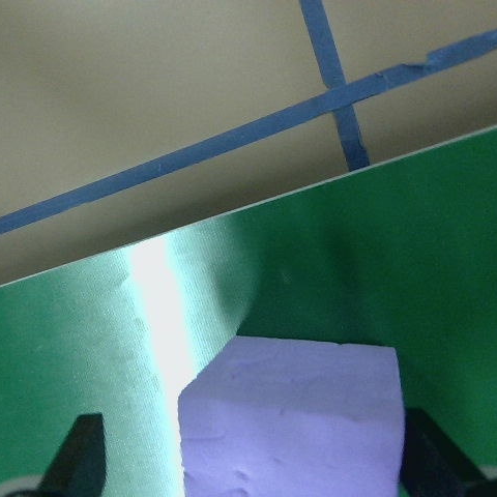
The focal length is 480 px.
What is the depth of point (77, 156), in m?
0.279
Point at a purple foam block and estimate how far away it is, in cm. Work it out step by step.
Location: (295, 418)
Edge pixels: (179, 416), (403, 416)
Span in pixels = 403 - 179 = 224 px
Real span ≈ 6.2 cm
Distance from the camera = focal length * real span / span in pixels = 480 * 6.2 / 224 = 13.3 cm
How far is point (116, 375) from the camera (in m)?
0.209
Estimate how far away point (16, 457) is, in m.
0.228
